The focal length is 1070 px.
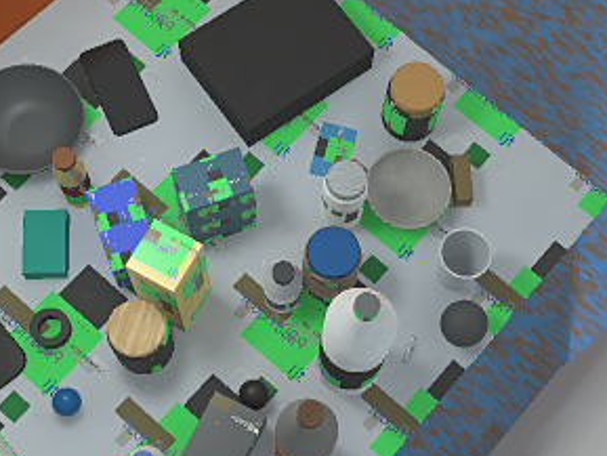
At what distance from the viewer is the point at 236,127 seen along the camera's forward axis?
5.187ft

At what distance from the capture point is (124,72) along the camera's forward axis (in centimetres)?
161.6

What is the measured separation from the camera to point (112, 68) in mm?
1618

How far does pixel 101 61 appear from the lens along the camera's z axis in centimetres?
162.1

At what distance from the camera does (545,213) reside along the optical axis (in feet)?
5.153

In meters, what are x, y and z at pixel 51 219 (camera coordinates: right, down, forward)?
(-0.354, -0.011, 1.512)

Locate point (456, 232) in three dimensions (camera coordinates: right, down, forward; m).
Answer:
(0.211, 0.006, 1.458)

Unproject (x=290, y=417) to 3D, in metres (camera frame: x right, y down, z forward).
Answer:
(-0.015, 0.221, 1.235)

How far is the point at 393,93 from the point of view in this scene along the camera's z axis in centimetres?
151.0

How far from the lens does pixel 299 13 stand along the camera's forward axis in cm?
160.1

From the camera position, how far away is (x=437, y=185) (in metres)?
1.565

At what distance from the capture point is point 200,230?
4.850 ft
